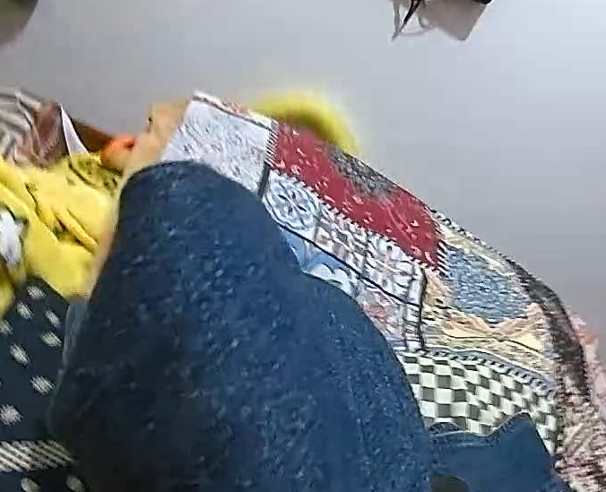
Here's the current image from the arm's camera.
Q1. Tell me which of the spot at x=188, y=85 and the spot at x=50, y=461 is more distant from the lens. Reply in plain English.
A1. It would be the spot at x=188, y=85.

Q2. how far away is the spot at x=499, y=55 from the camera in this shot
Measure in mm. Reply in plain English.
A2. Looks like 1261 mm.

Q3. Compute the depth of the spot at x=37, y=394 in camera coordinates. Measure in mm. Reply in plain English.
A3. Around 296 mm.

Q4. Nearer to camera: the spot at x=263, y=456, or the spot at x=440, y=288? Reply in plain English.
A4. It's the spot at x=263, y=456.

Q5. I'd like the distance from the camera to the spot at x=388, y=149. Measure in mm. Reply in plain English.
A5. Its depth is about 1405 mm.

